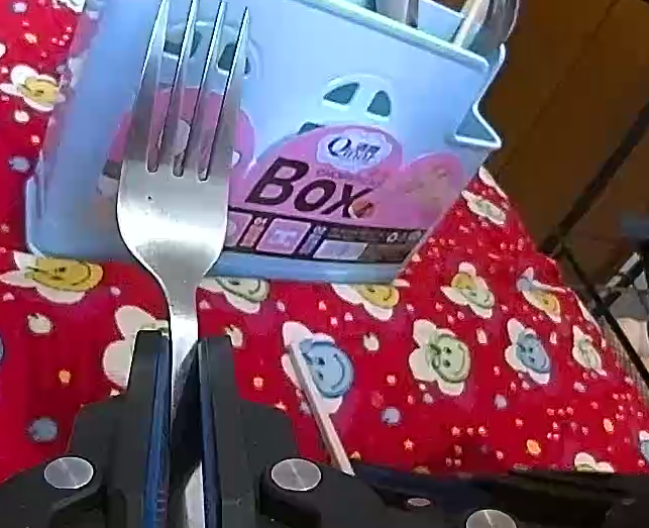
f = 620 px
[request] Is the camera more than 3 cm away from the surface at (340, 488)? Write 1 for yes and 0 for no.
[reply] 1
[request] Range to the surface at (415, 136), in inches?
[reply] 9.7 in.
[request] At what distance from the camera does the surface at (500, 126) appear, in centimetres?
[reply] 124.3 cm.
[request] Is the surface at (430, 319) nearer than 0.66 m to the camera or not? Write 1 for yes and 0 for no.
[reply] 1
